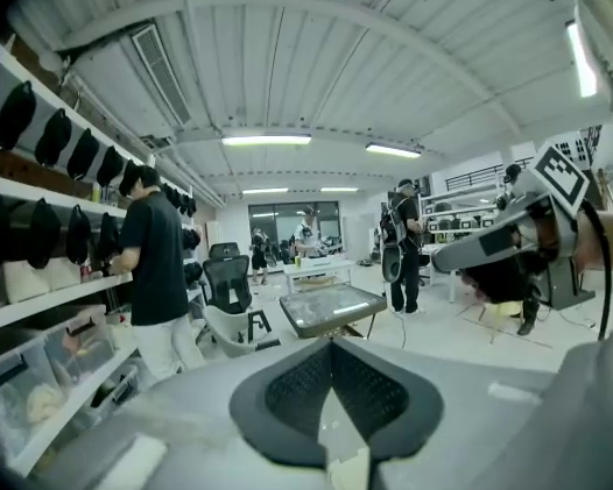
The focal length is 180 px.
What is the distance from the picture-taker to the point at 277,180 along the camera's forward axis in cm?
420.7

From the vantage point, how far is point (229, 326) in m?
1.057

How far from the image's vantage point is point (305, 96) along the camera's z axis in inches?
70.53

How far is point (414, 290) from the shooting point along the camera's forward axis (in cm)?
186.2

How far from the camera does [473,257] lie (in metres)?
0.119

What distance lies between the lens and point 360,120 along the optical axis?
2.266 metres

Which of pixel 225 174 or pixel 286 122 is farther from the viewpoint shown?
pixel 225 174

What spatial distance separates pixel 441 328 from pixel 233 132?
143.83 inches

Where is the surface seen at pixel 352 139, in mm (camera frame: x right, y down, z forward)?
(735, -1775, 2607)

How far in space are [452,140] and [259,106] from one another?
134.31 inches

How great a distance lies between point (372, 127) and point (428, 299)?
112.85 inches

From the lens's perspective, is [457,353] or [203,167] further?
[203,167]

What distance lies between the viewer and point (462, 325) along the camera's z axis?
54.45 inches

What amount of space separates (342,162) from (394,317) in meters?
3.317

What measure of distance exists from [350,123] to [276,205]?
9.751 ft

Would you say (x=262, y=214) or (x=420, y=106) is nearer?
(x=420, y=106)

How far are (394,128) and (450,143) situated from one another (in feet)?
4.558

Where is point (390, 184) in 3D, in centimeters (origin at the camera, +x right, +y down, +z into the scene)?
(241.3, -177.4, 458.7)

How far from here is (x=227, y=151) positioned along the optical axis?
2882 millimetres

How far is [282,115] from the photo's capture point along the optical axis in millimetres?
2138

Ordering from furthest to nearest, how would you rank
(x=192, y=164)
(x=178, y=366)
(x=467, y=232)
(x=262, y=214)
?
(x=262, y=214)
(x=192, y=164)
(x=467, y=232)
(x=178, y=366)

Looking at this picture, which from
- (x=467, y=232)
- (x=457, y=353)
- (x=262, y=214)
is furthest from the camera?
(x=262, y=214)

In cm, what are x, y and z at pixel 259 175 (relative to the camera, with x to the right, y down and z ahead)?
(-114.9, -167.7, 404.7)
